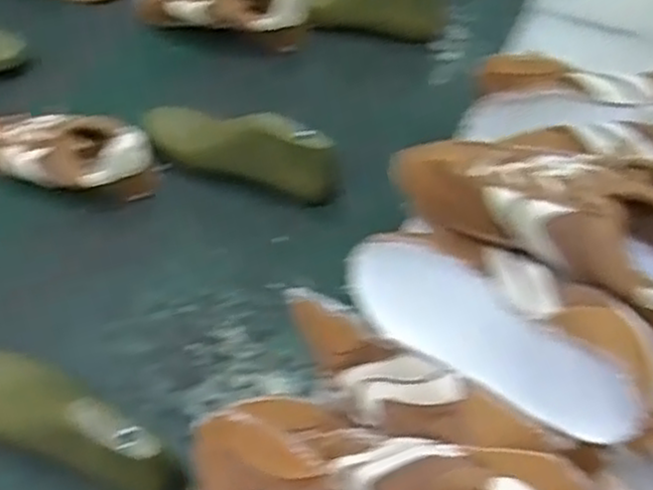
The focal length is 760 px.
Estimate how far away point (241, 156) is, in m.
0.788
